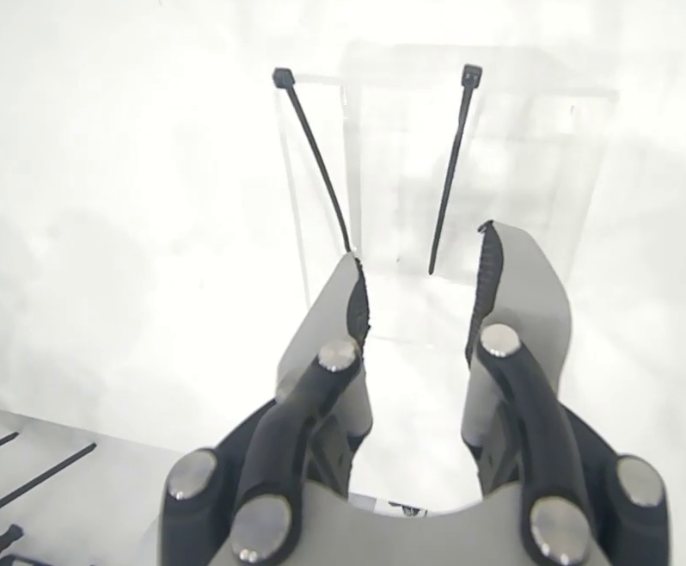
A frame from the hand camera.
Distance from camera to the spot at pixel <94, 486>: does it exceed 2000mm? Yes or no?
yes

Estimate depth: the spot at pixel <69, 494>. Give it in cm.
276.2cm

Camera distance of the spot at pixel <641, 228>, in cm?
12.9cm

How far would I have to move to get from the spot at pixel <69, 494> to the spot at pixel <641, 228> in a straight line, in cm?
338.2cm

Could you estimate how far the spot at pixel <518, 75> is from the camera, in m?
0.118m

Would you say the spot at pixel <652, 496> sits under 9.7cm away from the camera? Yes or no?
yes

